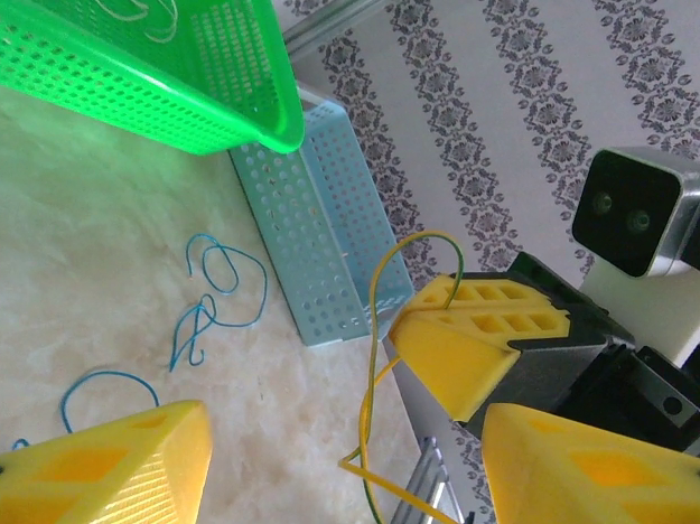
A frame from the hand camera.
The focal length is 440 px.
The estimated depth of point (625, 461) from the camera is 0.071 meters.
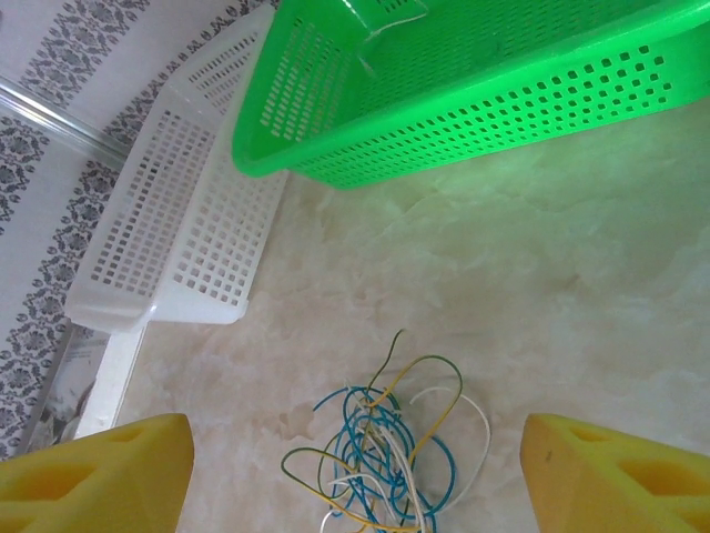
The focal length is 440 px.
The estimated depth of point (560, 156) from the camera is 0.272 meters.
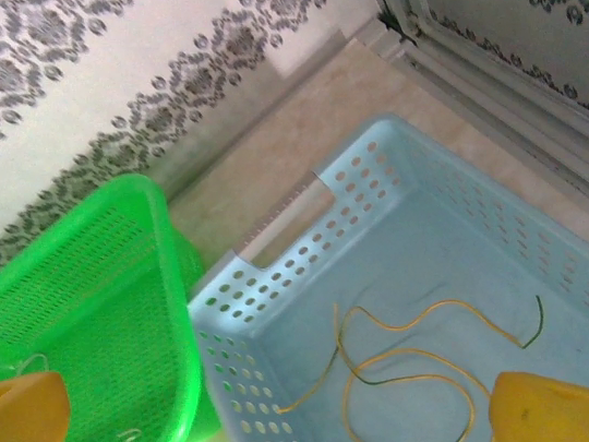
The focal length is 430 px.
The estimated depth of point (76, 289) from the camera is 0.467 meters.
